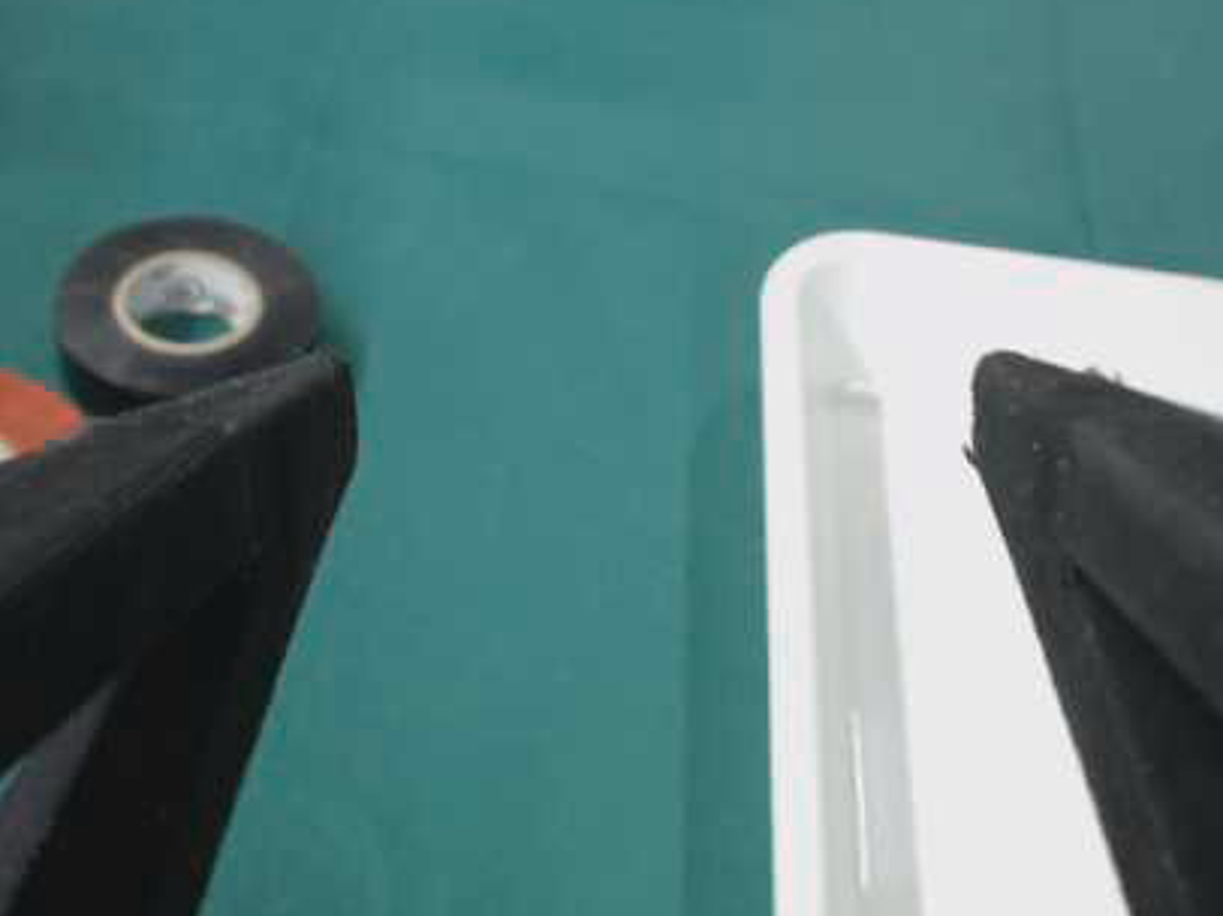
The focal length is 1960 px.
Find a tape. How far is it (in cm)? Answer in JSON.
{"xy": [188, 302], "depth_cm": 49.6}
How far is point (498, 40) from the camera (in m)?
0.607
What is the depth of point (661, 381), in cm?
51.6
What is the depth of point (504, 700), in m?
0.436
